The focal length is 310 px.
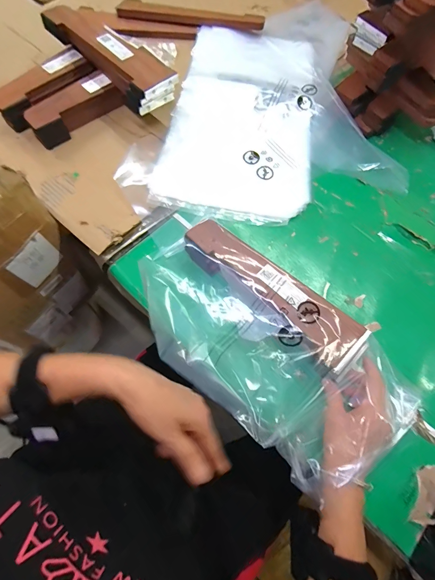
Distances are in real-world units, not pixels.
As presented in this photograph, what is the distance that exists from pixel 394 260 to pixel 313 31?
638 mm

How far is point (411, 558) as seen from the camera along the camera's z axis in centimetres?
37.9

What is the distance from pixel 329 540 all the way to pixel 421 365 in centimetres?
28.9

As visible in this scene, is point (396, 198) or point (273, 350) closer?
point (273, 350)

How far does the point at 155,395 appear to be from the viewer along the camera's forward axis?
31.0 cm

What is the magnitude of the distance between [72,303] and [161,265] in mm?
298

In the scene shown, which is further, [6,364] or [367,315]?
[367,315]

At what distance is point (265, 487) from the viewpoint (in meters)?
0.463

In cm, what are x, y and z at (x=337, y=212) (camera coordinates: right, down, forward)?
(22.2, -14.3, 57.4)

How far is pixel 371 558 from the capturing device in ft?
2.020

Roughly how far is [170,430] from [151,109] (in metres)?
0.556

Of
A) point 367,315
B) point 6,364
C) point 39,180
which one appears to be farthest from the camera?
point 39,180

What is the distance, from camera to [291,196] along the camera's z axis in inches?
22.66

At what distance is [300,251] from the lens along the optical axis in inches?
21.41

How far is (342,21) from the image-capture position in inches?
30.91

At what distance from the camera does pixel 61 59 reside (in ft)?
2.027

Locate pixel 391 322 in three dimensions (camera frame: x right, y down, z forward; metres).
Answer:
(0.283, 0.052, 0.505)

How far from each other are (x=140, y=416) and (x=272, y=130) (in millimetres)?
589

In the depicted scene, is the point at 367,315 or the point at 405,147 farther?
the point at 405,147

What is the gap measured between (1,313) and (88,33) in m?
0.541

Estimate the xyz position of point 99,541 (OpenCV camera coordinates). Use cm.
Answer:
(-9.1, 19.3, 23.8)

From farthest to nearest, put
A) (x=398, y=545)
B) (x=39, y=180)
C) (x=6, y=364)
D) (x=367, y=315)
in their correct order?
(x=39, y=180) → (x=367, y=315) → (x=398, y=545) → (x=6, y=364)

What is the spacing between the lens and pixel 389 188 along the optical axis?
59.6 centimetres
